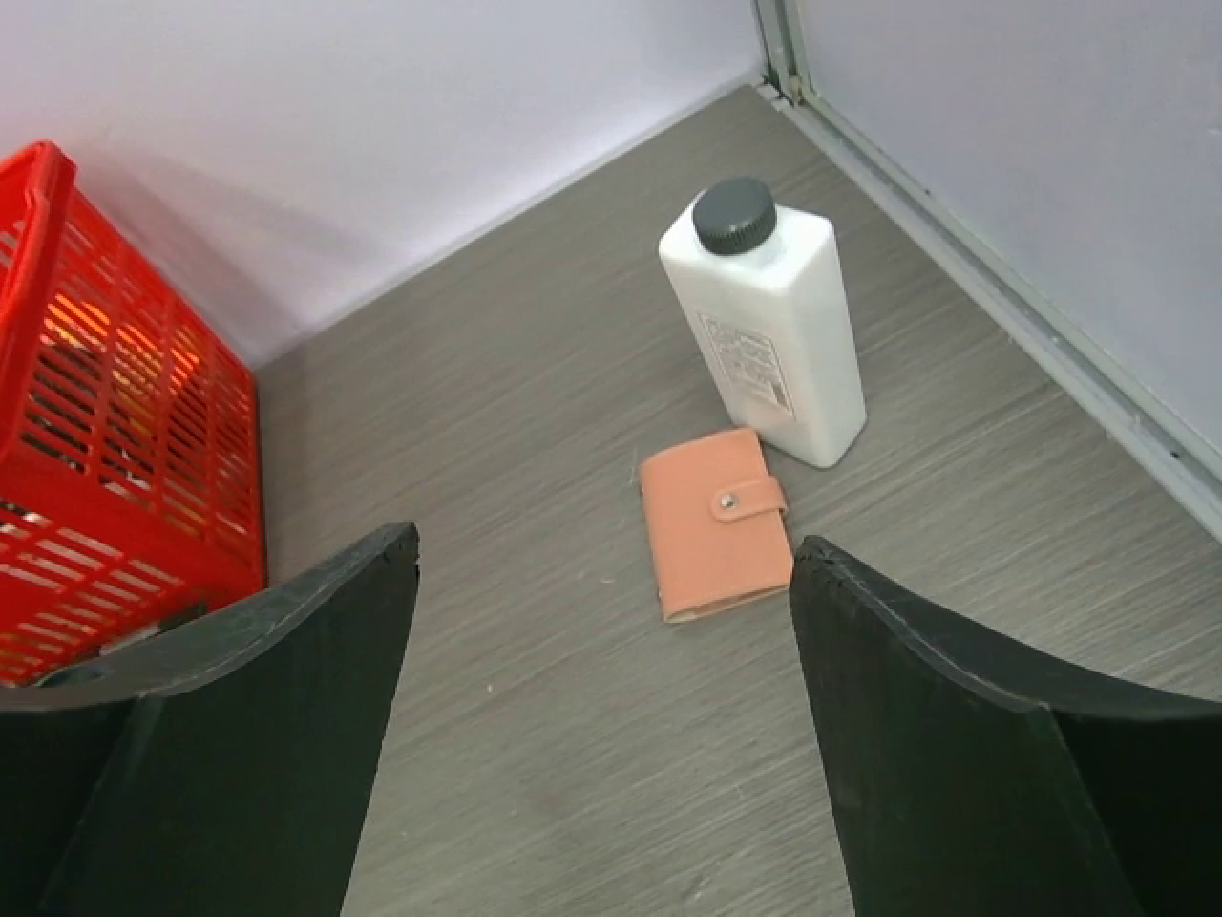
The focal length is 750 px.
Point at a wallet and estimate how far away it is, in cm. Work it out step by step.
Location: (711, 495)
Endpoints: (701, 439), (732, 607)
Size in the image = sqrt((732 - 701)**2 + (607 - 439)**2) = 171 px
Physical size ~ 10.2 cm
Depth = focal length * physical size / size in the image = 750 * 10.2 / 171 = 44.7 cm
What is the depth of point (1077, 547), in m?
0.368
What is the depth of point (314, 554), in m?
0.550
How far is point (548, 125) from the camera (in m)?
0.664
